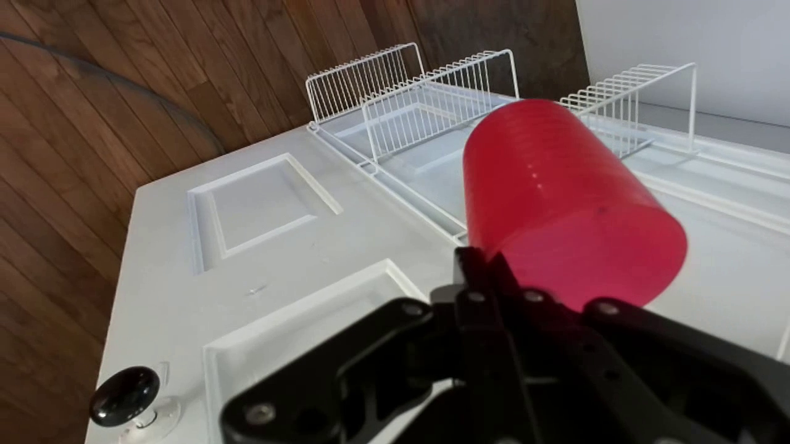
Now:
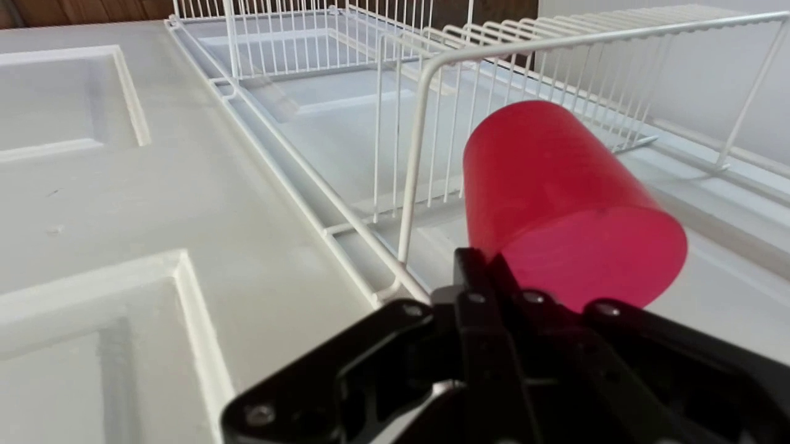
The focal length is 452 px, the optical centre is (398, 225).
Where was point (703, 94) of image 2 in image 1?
[740, 71]
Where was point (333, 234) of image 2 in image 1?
[458, 238]
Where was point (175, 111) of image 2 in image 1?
[345, 188]
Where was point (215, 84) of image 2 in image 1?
[360, 166]
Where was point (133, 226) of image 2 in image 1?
[358, 253]
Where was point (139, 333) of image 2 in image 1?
[383, 295]
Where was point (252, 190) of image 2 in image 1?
[408, 224]
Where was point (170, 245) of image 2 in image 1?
[379, 258]
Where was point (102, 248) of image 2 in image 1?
[349, 265]
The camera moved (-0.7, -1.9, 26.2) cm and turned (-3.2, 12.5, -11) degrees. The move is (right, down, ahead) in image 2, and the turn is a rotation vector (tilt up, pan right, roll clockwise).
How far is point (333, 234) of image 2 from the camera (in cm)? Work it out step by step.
Same point in image 1: (458, 238)
Lens distortion: small
Without the rotation = (458, 238) rotated by (3.2, -12.5, 11) degrees = (358, 215)
Shift in x = 358 - 333 = 25 px
Pixels from centre = 358 - 398 = -40 px
Depth = (focal length * move right - pixels from centre * move ahead) / shift = (452 * (-0.7) - (-40) * 26.2) / 25 = (-316.4 - (-1048)) / 25 = 731.6 / 25 = 29.3 cm
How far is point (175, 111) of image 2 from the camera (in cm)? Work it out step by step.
Same point in image 1: (345, 188)
Lens distortion: small
Without the rotation = (345, 188) rotated by (3.2, -12.5, 11) degrees = (252, 140)
Shift in x = 252 - 175 = 77 px
Pixels from centre = 252 - 398 = -146 px
Depth = (focal length * move right - pixels from centre * move ahead) / shift = (452 * (-0.7) - (-146) * 26.2) / 77 = (-316.4 - (-3825.2)) / 77 = 3508.8 / 77 = 45.6 cm
